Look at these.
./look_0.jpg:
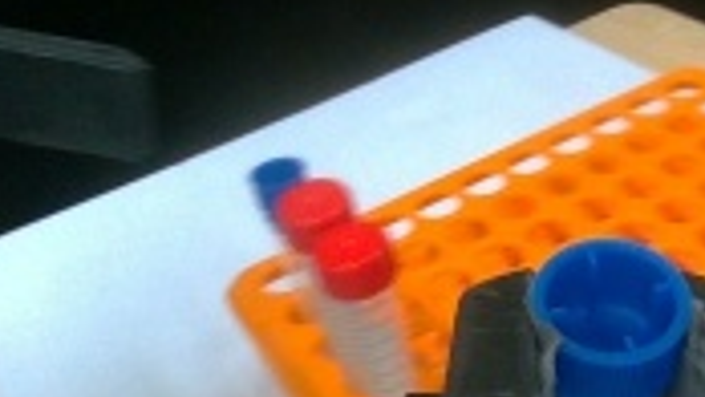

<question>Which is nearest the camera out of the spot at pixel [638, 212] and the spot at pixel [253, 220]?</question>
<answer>the spot at pixel [638, 212]</answer>
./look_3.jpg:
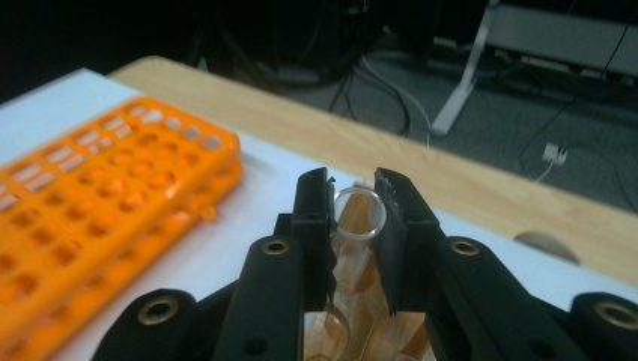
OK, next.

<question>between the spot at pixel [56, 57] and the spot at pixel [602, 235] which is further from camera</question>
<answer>the spot at pixel [56, 57]</answer>
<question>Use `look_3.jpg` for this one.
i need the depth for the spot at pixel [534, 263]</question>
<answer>23 cm</answer>
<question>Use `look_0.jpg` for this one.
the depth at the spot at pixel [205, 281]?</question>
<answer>43 cm</answer>
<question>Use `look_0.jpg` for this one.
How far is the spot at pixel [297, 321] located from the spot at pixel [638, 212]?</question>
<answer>13 cm</answer>
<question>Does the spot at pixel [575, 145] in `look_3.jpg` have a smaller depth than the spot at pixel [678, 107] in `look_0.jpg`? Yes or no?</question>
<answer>no</answer>
